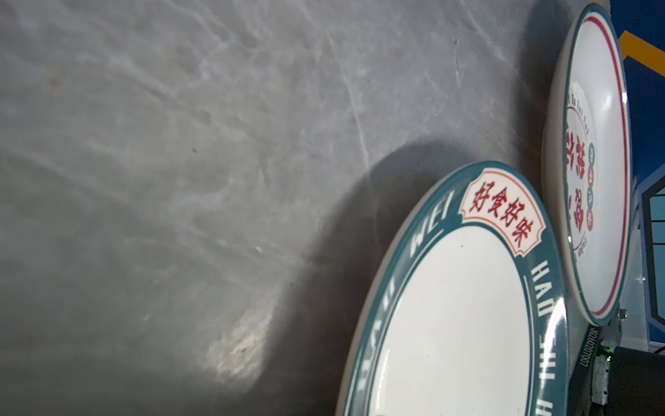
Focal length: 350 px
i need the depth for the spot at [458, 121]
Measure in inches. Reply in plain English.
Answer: From the lens, the spot at [458, 121] is about 6.1 in away.
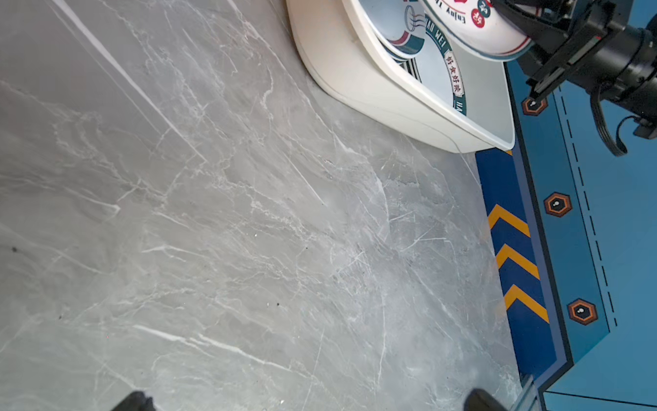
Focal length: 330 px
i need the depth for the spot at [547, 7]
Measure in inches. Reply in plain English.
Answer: From the lens, the spot at [547, 7] is about 14.0 in away.
